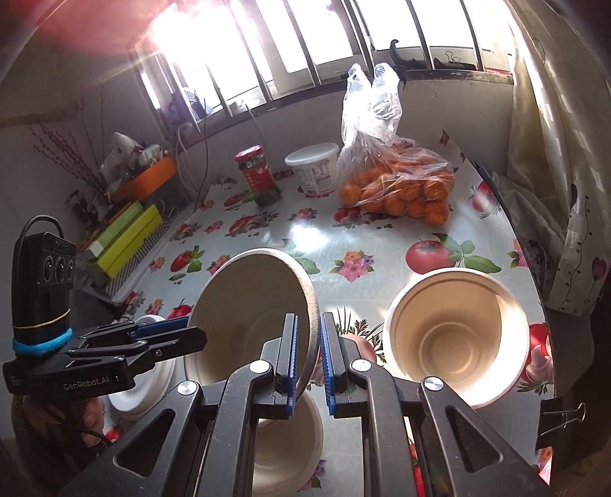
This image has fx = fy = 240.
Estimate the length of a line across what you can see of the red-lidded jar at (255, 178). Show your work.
True size ≈ 5.6 cm
Edges: (247, 182), (270, 172)
Size in pixels = √((270 - 247)² + (182 - 172)²) = 25 px
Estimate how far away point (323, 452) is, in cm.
15.6
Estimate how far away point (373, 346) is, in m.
0.221
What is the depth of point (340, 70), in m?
0.448
